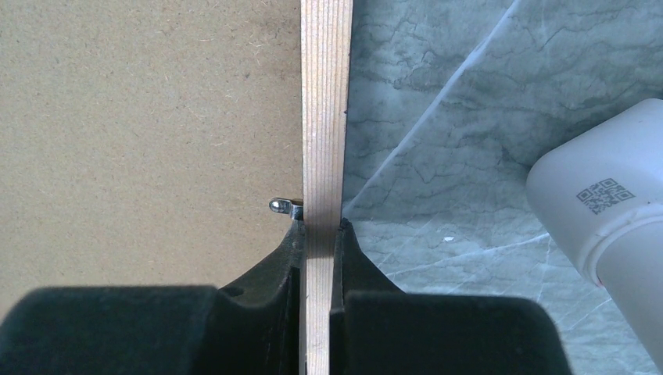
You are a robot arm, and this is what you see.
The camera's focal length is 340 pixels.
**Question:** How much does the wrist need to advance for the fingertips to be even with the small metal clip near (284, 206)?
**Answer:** About 0.7 centimetres along the axis.

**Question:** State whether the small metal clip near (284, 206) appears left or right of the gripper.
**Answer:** The small metal clip near (284, 206)? left.

